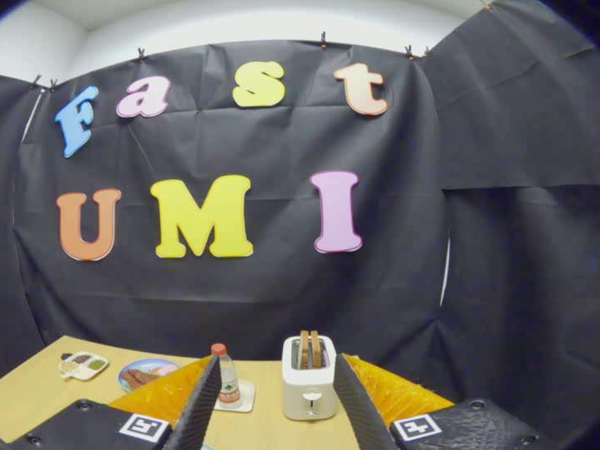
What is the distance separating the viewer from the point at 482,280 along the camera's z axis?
0.670 m

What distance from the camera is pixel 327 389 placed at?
0.424 metres

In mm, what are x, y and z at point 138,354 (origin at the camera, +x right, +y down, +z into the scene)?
(-554, 504, 690)

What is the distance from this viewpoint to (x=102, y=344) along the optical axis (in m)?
0.761

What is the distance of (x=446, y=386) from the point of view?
682 millimetres

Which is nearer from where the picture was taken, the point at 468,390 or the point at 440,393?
the point at 468,390

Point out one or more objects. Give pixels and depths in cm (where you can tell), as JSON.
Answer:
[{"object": "small divided dish", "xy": [84, 365], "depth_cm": 50.4}, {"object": "red-capped bottle", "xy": [227, 381]}, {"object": "white toaster", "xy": [308, 387], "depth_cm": 42.5}]

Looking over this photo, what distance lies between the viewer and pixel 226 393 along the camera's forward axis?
1.511ft

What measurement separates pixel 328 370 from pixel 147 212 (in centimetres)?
79.4

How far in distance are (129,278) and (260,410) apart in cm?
67.9

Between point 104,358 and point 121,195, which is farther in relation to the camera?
point 121,195

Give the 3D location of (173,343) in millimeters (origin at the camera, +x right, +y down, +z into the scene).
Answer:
(-464, 495, 811)

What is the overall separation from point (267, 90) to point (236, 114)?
0.540 ft

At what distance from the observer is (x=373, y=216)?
889mm

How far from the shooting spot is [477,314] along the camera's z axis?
26.01 inches

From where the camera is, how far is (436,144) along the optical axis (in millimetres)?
856

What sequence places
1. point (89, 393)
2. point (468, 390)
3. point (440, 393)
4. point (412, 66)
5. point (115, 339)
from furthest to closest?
point (412, 66)
point (115, 339)
point (440, 393)
point (468, 390)
point (89, 393)

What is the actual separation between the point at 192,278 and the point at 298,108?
77.8cm
